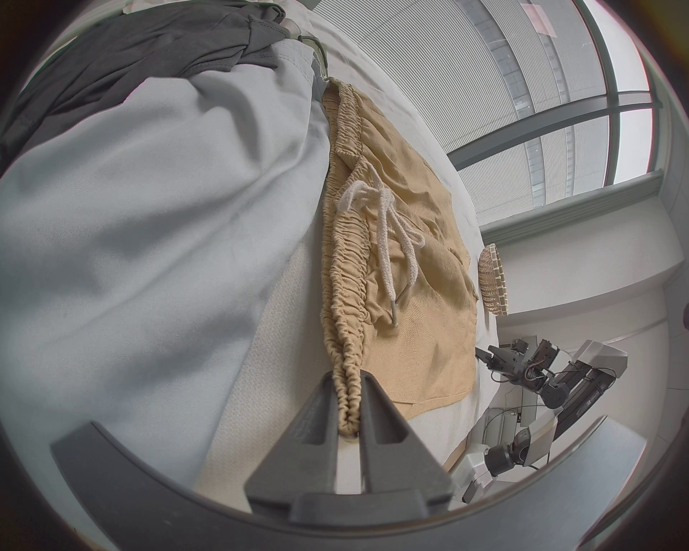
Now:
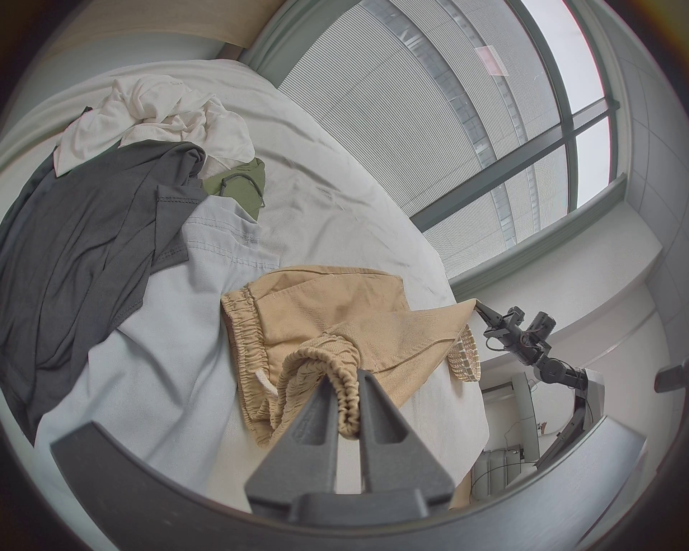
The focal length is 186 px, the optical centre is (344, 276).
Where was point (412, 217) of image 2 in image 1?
[447, 154]
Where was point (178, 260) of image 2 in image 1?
[268, 63]
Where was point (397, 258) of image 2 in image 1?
[441, 175]
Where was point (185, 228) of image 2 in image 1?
[275, 46]
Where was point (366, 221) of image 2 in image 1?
[413, 130]
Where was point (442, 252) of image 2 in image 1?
[474, 196]
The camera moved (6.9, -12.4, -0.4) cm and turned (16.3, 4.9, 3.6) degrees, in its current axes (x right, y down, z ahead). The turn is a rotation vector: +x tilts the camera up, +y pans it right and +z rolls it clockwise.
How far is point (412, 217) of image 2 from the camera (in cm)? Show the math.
In image 1: (447, 154)
Lens distortion: too large to triangulate
Depth ≈ 144.6 cm
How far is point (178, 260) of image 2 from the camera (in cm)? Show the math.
In image 1: (268, 63)
Lens distortion: too large to triangulate
Depth ≈ 13.4 cm
